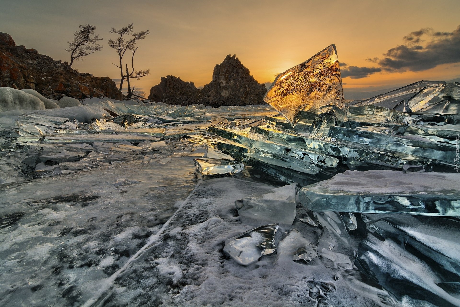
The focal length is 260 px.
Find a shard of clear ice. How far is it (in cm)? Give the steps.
Location: (399, 95)
Endpoints: (352, 105), (445, 82)
Span in the image = √((445 - 352)² + (105 - 82)²) = 96 px
True span ≈ 113.4 cm
Distance from the camera = focal length × true span / span in the image = 260 × 113.4 / 96 = 307.1 cm
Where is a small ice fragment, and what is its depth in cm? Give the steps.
Location: (271, 204)
Endpoints: (238, 209), (295, 201)
Span in the image = √((295 - 238)² + (209 - 201)²) = 58 px
True span ≈ 26.8 cm
Distance from the camera = focal length × true span / span in the image = 260 × 26.8 / 58 = 120.1 cm
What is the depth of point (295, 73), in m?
2.523
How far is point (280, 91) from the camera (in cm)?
256.1
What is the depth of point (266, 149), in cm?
187.2
